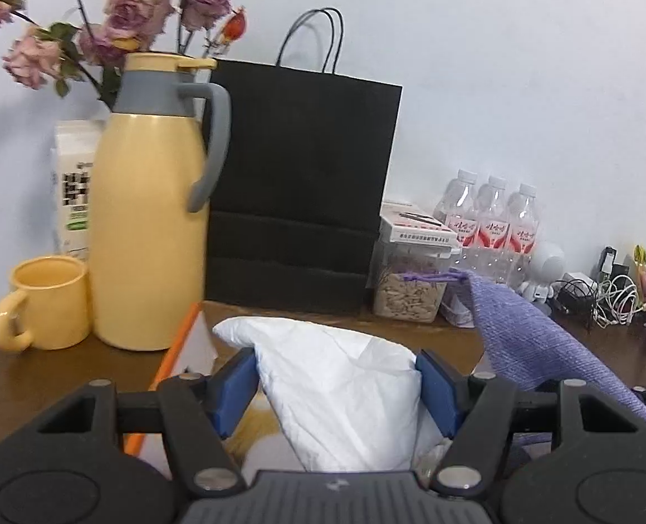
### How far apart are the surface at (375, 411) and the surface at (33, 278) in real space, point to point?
Around 45.6 cm.

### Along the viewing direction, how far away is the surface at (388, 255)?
I'd say 57.3 cm.

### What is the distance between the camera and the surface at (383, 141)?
Roughly 52.0 cm.

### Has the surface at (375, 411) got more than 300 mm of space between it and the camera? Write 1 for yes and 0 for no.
0

